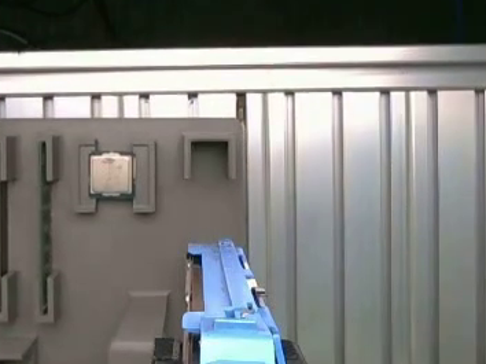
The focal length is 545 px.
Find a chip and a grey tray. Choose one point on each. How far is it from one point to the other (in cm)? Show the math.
Chip: at (110, 174), depth: about 42.9 cm
Grey tray: at (157, 230), depth: about 44.1 cm
Offset in the image plane: about 5.7 cm
Depth offset = 44.1 - 42.9 = 1.2 cm
Total distance = sqrt(offset in the image plane^2 + depth offset^2) = sqrt(5.7^2 + 1.2^2) = 5.8 cm
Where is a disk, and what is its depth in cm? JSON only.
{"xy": [224, 293], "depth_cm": 17.8}
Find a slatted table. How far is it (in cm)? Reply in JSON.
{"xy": [447, 230], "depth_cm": 45.3}
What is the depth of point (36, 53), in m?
0.45
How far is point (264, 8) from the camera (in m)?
1.28
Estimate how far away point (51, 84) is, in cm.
44.8
